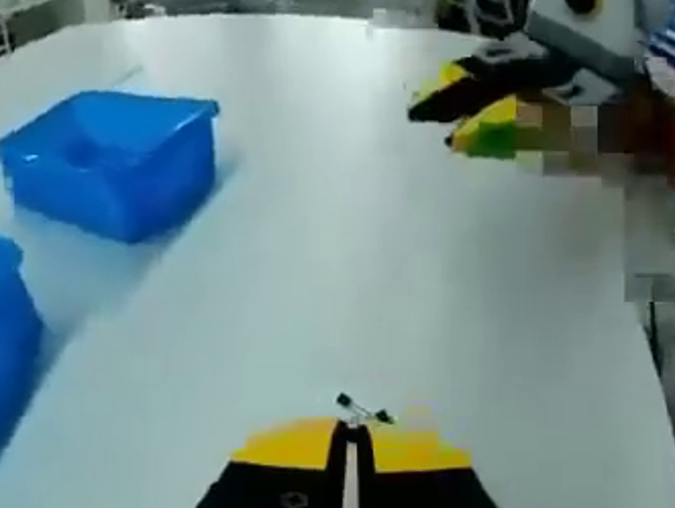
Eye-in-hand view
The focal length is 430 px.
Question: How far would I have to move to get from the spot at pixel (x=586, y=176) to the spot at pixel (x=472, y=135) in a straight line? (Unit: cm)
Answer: I get 25.4 cm.

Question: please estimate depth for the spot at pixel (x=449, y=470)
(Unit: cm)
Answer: I'd estimate 7.9 cm.

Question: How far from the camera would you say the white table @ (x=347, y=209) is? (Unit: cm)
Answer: About 29.7 cm from the camera.

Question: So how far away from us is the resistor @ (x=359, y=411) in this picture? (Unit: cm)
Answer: 18.3 cm or so.

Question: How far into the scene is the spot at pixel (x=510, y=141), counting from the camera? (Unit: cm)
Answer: The spot at pixel (x=510, y=141) sits about 18.9 cm away.

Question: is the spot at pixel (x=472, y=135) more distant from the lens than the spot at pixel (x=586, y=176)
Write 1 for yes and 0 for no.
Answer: 0

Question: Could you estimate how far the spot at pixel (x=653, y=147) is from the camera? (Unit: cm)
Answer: About 25.2 cm from the camera.

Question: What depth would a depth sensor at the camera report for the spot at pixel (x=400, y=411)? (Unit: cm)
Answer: 18.3 cm, roughly.

